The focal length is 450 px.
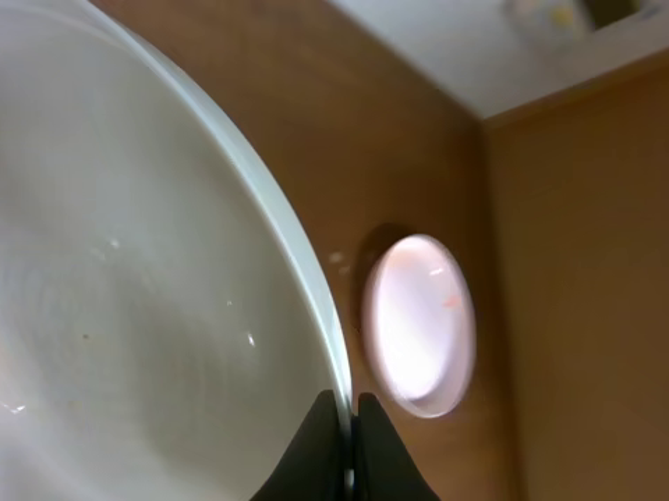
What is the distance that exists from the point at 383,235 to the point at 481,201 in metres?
0.27

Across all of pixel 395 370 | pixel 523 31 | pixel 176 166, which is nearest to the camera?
pixel 176 166

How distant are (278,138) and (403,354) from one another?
0.792 feet

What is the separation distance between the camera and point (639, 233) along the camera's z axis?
0.57 m

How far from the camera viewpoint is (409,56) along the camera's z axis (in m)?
0.59

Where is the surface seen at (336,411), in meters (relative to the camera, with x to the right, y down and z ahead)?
(0.000, 0.029, 0.082)

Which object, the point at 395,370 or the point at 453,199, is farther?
the point at 453,199

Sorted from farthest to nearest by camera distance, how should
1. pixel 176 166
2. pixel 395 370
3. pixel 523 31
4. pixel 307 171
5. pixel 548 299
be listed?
pixel 548 299 > pixel 523 31 > pixel 395 370 > pixel 307 171 > pixel 176 166

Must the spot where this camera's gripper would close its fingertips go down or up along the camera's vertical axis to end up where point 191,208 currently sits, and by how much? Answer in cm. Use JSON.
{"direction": "up", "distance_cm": 4.5}

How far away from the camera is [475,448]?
53.0 centimetres

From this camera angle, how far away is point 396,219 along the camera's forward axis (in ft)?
1.63

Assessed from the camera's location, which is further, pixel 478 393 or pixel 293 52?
pixel 478 393

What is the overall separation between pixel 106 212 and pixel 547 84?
0.69 m

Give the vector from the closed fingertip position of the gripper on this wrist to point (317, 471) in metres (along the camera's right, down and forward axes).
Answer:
(-0.005, -0.004, -0.033)

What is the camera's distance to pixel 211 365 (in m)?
0.12

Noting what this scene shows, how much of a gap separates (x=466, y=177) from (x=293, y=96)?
33.5 centimetres

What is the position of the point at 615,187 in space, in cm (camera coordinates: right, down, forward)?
(38.1, -8.6, 59.9)

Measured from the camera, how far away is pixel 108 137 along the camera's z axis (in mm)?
115

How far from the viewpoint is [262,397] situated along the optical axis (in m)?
0.12

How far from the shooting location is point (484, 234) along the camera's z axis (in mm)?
661

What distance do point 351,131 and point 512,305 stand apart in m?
0.38

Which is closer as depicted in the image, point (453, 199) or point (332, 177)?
point (332, 177)

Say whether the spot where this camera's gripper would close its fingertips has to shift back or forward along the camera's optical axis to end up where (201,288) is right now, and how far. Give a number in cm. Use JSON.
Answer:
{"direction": "forward", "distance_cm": 2.6}

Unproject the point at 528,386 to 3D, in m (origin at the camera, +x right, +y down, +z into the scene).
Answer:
(0.278, 0.194, 0.636)

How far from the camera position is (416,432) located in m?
0.45

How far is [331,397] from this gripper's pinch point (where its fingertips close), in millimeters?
10

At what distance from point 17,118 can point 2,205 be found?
2.5cm
